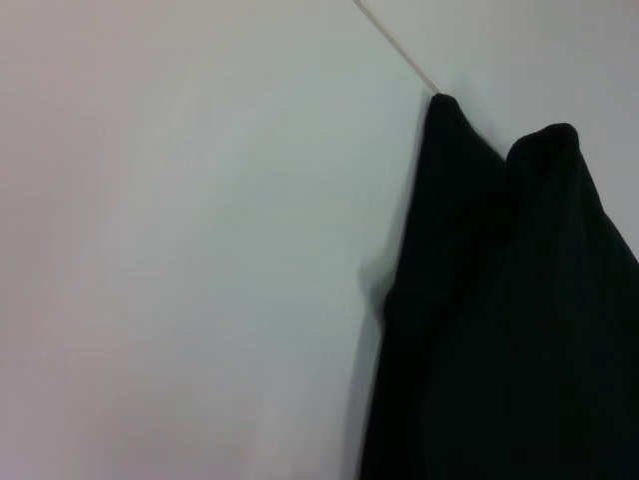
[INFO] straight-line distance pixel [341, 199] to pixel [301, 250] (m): 0.033
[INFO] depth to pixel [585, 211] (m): 0.276
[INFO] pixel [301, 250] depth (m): 0.207
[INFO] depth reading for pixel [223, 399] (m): 0.170
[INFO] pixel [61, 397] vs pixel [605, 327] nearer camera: pixel [61, 397]
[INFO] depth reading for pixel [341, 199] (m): 0.229
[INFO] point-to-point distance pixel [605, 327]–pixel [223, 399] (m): 0.190
